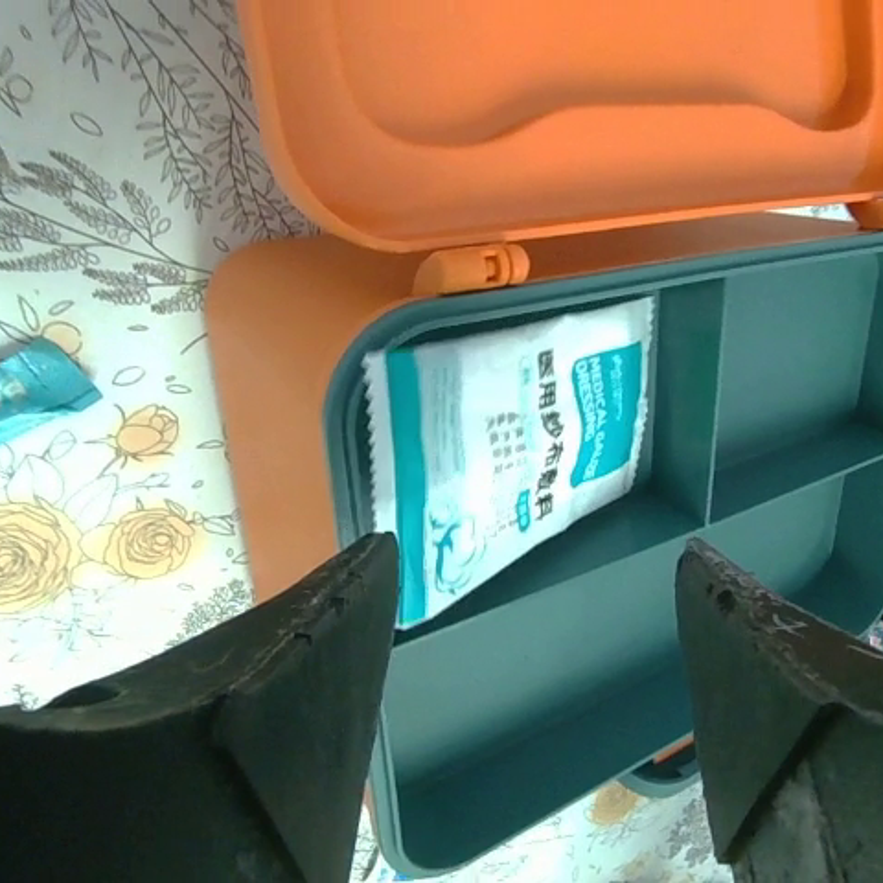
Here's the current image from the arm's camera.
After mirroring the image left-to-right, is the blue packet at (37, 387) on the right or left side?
Right.

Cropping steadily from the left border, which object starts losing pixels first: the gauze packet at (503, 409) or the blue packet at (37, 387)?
The blue packet.

